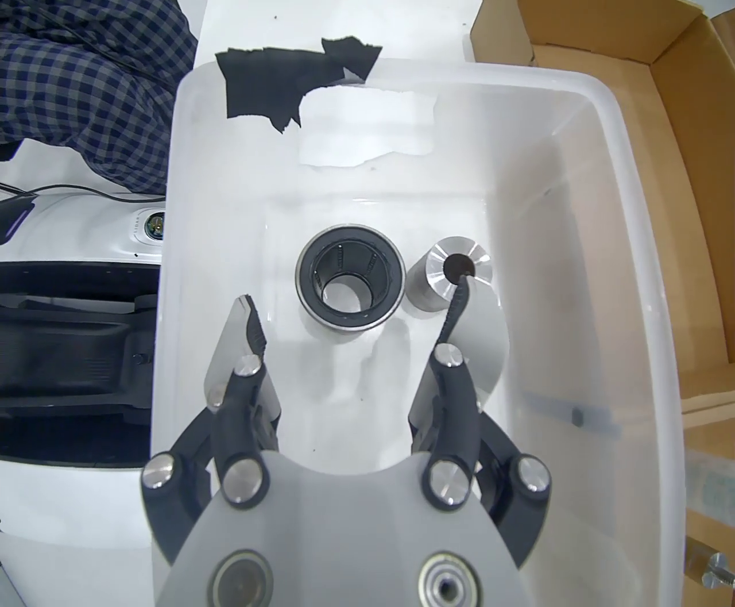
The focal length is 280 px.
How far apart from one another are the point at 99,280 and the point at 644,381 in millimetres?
665

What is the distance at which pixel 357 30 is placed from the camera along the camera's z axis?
0.231 m

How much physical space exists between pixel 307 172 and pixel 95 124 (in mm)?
369

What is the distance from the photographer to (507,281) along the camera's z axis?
189mm

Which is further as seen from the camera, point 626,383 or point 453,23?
point 453,23

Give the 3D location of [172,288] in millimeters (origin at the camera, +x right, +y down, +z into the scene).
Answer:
(-76, -2, 109)

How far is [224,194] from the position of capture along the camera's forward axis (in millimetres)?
159

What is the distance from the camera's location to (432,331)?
189 mm

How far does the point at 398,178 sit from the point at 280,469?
17.4 centimetres

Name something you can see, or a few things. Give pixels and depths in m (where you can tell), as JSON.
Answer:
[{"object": "black-and-steel cylindrical bearing", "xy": [347, 279]}, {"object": "silver metal cylinder", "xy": [437, 282], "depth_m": 0.143}]

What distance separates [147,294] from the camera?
503 millimetres

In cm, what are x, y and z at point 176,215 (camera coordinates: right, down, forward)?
(-7.5, -3.2, 11.1)

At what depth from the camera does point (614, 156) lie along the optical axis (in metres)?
0.113

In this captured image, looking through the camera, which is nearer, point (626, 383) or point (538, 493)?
point (538, 493)

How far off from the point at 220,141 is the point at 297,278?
0.262ft

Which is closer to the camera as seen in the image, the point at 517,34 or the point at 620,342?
the point at 620,342

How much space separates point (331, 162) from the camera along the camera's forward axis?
0.539 feet

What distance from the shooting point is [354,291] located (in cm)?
19.1
